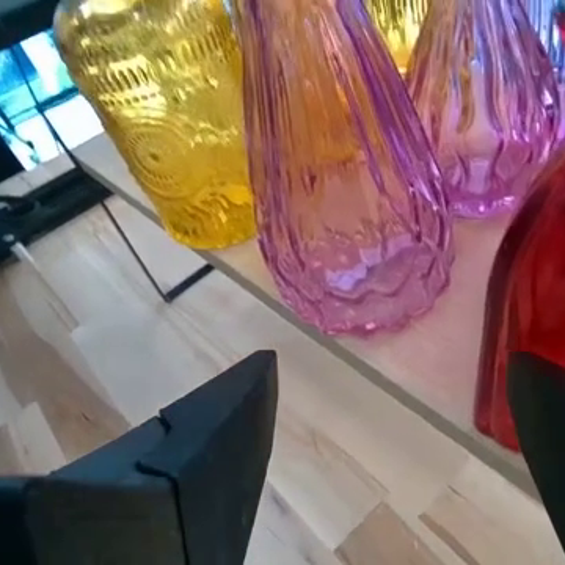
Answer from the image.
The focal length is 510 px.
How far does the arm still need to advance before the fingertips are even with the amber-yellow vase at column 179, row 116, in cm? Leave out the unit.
11.1
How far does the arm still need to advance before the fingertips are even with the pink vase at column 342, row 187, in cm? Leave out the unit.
5.1
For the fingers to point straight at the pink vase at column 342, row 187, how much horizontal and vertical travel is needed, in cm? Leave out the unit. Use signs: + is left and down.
[+1.3, -3.0]
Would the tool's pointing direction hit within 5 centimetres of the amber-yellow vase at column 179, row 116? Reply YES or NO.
NO
